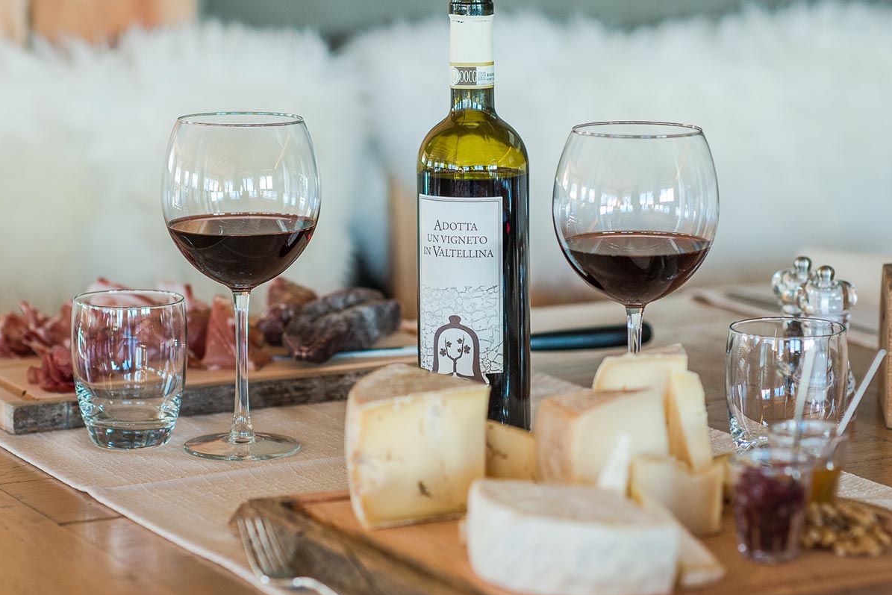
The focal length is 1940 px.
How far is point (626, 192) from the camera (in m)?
1.079
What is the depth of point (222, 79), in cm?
183.2
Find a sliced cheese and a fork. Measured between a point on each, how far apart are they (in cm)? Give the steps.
Sliced cheese: at (569, 542), depth ≈ 85.5 cm
Fork: at (286, 578), depth ≈ 95.0 cm
Offset in the image plane ≈ 13.7 cm
Depth offset = 95.0 - 85.5 = 9.5 cm
Straight-line distance = √(offset in the image plane² + depth offset²) = √(13.7² + 9.5²) = 16.7 cm
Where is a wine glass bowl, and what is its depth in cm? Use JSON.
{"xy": [240, 230], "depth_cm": 113.5}
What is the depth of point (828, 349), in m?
1.107
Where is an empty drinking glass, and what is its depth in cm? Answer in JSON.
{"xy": [129, 365], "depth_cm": 115.2}
